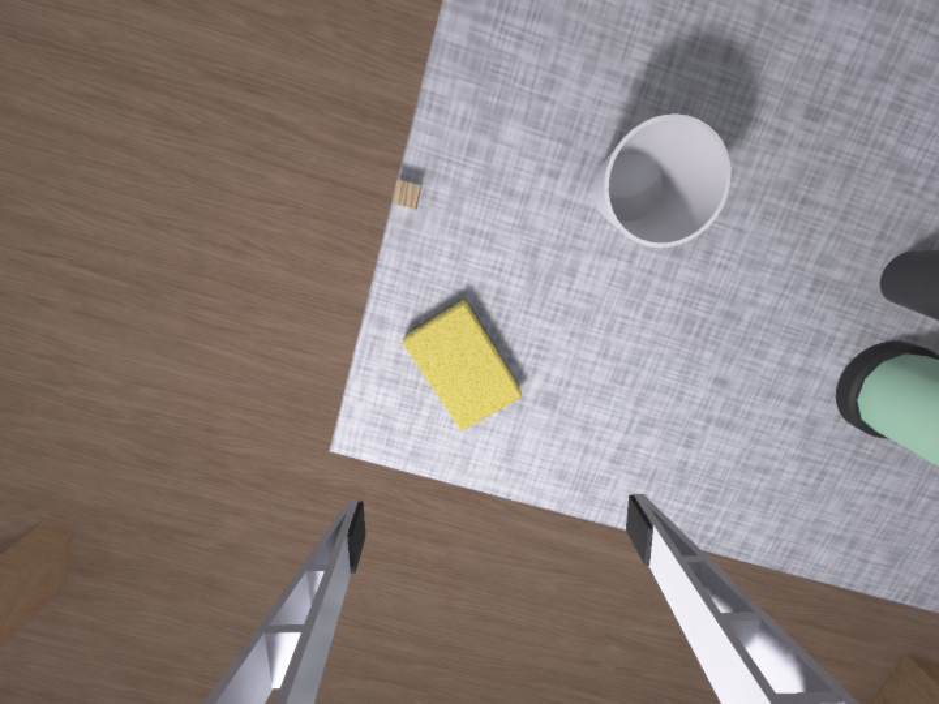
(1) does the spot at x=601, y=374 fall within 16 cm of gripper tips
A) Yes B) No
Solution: B) No
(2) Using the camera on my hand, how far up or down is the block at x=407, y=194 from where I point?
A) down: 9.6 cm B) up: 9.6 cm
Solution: B) up: 9.6 cm
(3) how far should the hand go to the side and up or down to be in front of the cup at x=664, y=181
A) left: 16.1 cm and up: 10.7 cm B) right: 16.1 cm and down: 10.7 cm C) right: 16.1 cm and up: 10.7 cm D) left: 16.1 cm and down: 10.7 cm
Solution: C) right: 16.1 cm and up: 10.7 cm
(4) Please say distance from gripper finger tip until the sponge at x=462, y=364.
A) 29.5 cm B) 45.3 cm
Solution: A) 29.5 cm
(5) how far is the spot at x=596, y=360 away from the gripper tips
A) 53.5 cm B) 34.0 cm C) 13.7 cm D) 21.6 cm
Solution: B) 34.0 cm
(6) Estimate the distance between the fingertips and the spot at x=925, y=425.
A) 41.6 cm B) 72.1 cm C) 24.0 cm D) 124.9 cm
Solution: A) 41.6 cm
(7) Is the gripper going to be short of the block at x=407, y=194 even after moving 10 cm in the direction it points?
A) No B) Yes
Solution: B) Yes
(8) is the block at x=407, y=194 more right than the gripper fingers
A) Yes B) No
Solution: B) No
